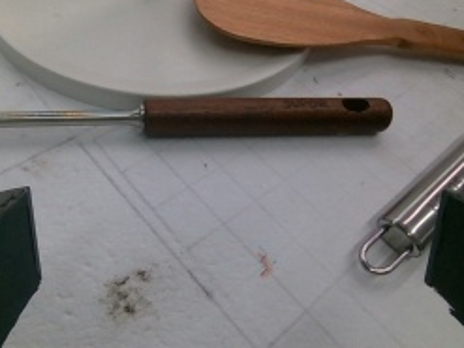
(1) In pixel coordinates with the origin at the top-left and y increasing downward, which has the smaller y value: the dark wooden handle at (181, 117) or the wooden rice paddle?
(a) the dark wooden handle
(b) the wooden rice paddle
Solution: b
(2) After mirroring the image left-to-right, would the wooden rice paddle sit to the right or left of the dark wooden handle?
(a) right
(b) left
Solution: b
(3) Would choosing the dark wooden handle be an error if the request was for whichever of the dark wooden handle and the wooden rice paddle is further right in the image?
(a) yes
(b) no
Solution: a
(4) If y grows downward from the top of the photo, does the wooden rice paddle have a bigger y than the dark wooden handle?
(a) yes
(b) no
Solution: b
